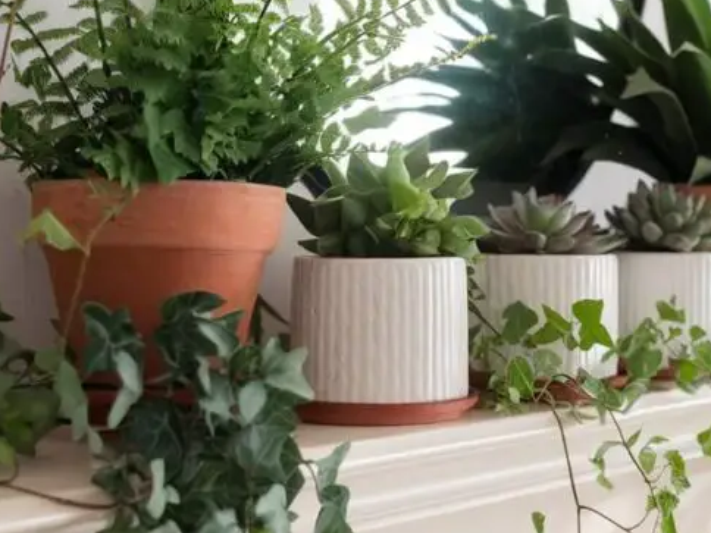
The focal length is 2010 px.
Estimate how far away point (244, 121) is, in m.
1.196
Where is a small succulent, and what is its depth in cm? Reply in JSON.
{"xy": [390, 209], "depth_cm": 131.1}
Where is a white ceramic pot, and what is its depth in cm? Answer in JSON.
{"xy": [382, 336], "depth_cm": 128.4}
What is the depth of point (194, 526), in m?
1.097
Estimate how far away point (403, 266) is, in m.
1.279
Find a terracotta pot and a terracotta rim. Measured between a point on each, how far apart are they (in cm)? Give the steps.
Terracotta pot: pixel (159, 247), depth ≈ 118.9 cm
Terracotta rim: pixel (387, 411), depth ≈ 129.1 cm
Offset in the image plane ≈ 16.9 cm
Depth offset = 129.1 - 118.9 = 10.2 cm
Straight-line distance = √(offset in the image plane² + depth offset²) = √(16.9² + 10.2²) = 19.7 cm
